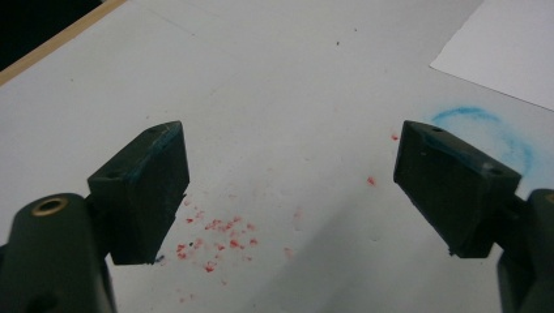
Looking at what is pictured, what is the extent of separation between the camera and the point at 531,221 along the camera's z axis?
0.06 meters

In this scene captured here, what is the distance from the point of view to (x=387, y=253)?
12.6 centimetres

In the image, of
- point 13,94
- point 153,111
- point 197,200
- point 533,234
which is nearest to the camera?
point 533,234

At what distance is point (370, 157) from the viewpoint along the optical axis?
0.15 metres

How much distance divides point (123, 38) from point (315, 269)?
296mm

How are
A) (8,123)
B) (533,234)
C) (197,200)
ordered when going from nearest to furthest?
(533,234) → (197,200) → (8,123)

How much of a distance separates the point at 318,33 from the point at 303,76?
0.148 ft

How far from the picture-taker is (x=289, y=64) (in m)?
0.21

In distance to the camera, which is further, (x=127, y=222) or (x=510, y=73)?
(x=510, y=73)

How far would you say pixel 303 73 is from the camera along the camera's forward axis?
197 millimetres

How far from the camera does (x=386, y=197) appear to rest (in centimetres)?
13.9

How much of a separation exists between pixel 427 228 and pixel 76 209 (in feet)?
0.43

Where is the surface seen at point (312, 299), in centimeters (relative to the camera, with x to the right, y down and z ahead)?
(1.6, 6.3, 12.4)

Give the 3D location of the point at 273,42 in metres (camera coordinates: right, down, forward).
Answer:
(-0.003, -0.091, 0.224)

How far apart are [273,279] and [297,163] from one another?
0.06m

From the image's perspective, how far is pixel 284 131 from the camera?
17.6 centimetres

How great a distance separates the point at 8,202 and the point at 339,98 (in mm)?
247

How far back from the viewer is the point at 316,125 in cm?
17.2

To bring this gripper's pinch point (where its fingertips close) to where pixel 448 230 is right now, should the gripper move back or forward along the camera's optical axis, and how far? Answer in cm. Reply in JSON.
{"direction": "back", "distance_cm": 2.7}

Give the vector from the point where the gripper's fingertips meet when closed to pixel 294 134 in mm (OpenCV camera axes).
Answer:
(6, -9, 65)

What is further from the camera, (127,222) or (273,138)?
(273,138)

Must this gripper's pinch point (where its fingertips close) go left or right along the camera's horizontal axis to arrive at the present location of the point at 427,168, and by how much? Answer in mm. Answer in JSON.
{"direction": "right", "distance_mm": 42}

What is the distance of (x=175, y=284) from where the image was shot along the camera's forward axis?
14.3 cm

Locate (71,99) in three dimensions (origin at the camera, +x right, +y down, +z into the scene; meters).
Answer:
(-0.187, -0.052, 0.256)

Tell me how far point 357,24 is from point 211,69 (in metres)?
0.12

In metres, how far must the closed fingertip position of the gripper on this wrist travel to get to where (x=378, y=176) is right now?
0.06

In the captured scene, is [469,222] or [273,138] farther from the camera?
[273,138]
